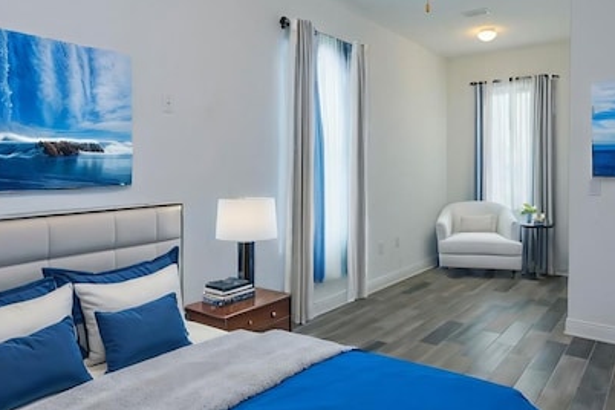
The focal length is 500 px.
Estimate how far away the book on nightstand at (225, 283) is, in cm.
309.0
